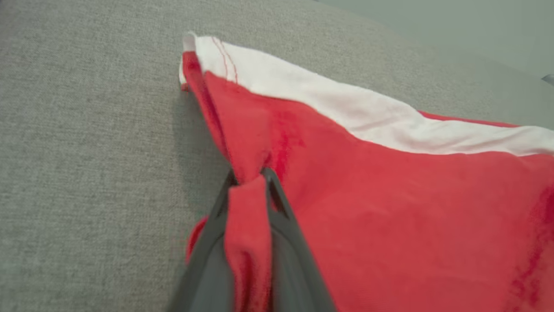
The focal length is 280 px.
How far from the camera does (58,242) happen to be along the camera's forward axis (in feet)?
0.299

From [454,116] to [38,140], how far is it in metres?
0.284

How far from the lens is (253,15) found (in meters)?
0.227

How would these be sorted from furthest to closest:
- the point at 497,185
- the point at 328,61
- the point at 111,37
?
the point at 328,61
the point at 497,185
the point at 111,37

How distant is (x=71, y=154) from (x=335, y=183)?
118mm

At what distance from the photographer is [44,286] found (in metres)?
0.083

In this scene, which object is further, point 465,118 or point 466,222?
point 465,118

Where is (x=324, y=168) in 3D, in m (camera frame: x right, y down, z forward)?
(0.021, 0.006, 0.133)

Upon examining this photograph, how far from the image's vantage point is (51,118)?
113mm

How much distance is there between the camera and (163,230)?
108 millimetres

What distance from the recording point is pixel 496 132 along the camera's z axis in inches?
7.98

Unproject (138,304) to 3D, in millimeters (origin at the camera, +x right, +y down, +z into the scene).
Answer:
(-48, 53, 92)

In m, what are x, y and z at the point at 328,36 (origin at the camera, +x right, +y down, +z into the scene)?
(0.044, -0.104, 0.253)

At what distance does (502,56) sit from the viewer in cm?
85.4

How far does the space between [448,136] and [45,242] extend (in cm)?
21.6

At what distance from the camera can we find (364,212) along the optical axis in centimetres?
13.3

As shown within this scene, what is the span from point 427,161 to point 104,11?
0.216 meters

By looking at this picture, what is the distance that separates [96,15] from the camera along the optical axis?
16.0 centimetres

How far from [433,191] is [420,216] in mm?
21

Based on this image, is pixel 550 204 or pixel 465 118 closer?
pixel 550 204

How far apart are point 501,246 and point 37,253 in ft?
0.709

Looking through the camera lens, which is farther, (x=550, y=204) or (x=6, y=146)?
(x=550, y=204)

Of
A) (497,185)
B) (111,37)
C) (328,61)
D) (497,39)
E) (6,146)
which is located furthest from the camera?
(497,39)
